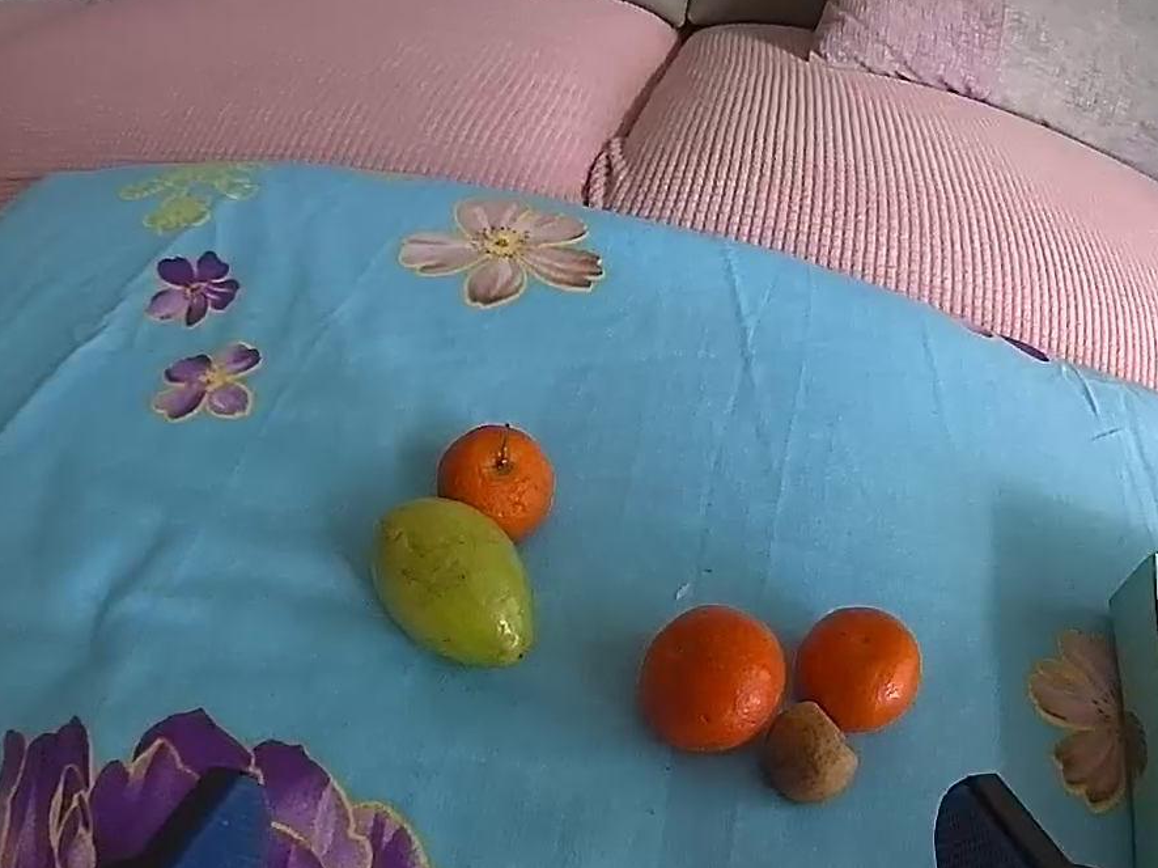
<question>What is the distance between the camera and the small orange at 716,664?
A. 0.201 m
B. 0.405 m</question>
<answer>A</answer>
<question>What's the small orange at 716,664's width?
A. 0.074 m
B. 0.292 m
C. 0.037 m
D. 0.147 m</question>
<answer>C</answer>
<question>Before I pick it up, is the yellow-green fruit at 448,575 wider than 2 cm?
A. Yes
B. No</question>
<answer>A</answer>
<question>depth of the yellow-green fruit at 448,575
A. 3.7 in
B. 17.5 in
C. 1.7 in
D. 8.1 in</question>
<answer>D</answer>
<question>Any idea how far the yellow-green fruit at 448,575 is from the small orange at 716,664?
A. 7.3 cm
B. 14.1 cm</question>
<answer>A</answer>
